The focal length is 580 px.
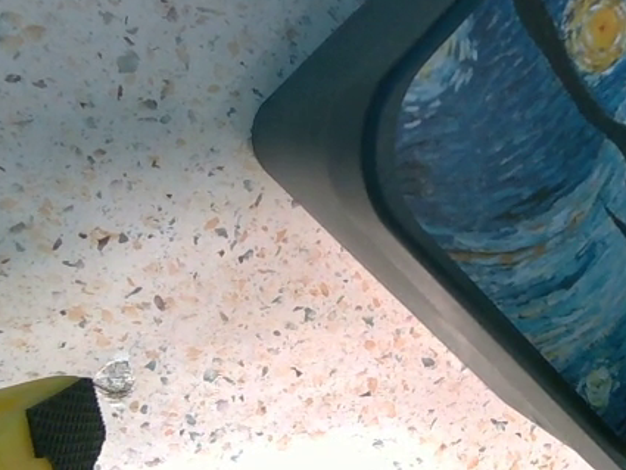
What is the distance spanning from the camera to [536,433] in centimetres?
18.0

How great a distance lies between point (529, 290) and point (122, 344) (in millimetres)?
94

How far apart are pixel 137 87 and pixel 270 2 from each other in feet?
0.119

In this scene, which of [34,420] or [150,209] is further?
[150,209]

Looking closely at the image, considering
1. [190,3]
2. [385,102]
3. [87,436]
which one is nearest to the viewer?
[385,102]

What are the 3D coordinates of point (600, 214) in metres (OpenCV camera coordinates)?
(0.042, -0.003, 0.081)

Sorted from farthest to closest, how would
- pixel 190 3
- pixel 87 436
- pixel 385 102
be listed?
pixel 190 3, pixel 87 436, pixel 385 102

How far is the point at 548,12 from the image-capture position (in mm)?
73

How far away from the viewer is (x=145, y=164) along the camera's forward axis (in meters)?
0.130

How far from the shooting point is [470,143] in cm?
7.3

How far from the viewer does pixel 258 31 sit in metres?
0.133

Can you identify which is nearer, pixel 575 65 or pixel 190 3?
pixel 575 65

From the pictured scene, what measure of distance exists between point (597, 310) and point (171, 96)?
3.83 inches

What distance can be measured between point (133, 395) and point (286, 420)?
0.127ft

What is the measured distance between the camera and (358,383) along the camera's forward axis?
157mm

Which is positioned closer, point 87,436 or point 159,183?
point 87,436

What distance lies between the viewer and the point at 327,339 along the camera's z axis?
0.152m

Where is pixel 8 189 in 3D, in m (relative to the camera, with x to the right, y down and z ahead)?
(-0.063, -0.010, 0.123)

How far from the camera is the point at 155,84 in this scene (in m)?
0.128

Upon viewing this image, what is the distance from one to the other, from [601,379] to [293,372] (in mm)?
82

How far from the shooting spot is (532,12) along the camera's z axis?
7.3 cm

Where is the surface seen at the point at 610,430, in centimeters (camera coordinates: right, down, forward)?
(4.6, 3.1, 8.7)
